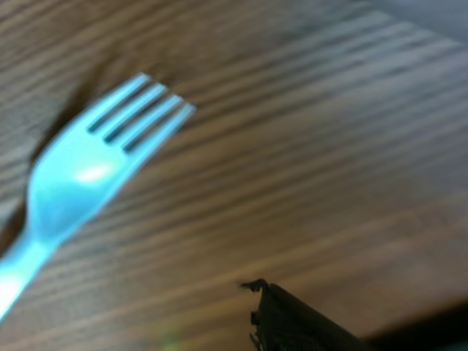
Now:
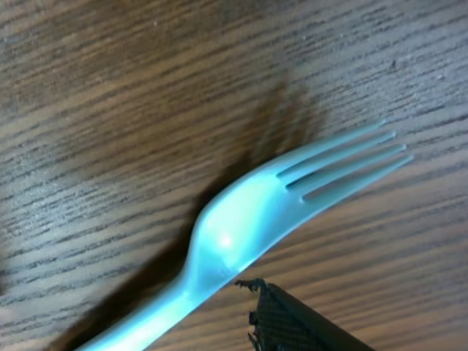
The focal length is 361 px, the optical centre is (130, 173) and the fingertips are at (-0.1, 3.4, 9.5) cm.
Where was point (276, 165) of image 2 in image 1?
[85, 120]
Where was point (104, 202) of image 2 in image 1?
out of view
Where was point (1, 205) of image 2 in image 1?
out of view
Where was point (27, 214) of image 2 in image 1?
out of view
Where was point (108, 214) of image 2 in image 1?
out of view
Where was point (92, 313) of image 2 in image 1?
out of view
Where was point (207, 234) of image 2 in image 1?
[39, 189]
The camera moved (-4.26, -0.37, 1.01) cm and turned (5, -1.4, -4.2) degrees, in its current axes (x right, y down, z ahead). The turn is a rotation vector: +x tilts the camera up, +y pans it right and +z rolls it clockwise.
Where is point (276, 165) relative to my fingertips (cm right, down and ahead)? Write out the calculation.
Same point in image 1: (85, 120)
Lens distortion: small
With the camera's turn undone = (85, 120) rotated by (-5, 1.4, 4.2) degrees = (97, 149)
Shift in x = 97 - 276 = -179 px
Pixels from centre = 97 - 130 = -33 px
Depth = (focal length × move right - pixels from centre × move ahead) / shift = (361 × (-4.26) - (-33) × 1.01) / (-179) = (-1537.86 - (-33.33)) / (-179) = -1504.53 / (-179) = 8.4 cm
Right of the camera = (x - centre x) × depth / focal length = (276 - 130) × 8.4 / 361 = 3.4 cm
Down from the camera = (y - centre y) × depth / focal length = (165 - 173) × 8.4 / 361 = -0.2 cm
Offset = (right, down, depth) - fingertips = (3.4, -0.2, 8.4) - (-0.1, 3.4, 9.5) = (3.5, -3.6, -1.1) cm
Would the fingertips close on that exact spot? no
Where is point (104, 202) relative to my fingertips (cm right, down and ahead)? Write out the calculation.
Same point in image 1: out of view, so can't triangulate
Depth by eye ≈ 8.9 cm
Right of the camera = (x - centre x) × depth / focal length = (104 - 130) × 8.9 / 361 = -0.6 cm
Down from the camera = (y - centre y) × depth / focal length = (202 - 173) × 8.9 / 361 = 0.7 cm
Offset = (right, down, depth) - fingertips = (-0.6, 0.7, 8.9) - (-0.1, 3.4, 9.5) = (-0.5, -2.7, -0.6) cm
Would the fingertips close on that exact spot? no
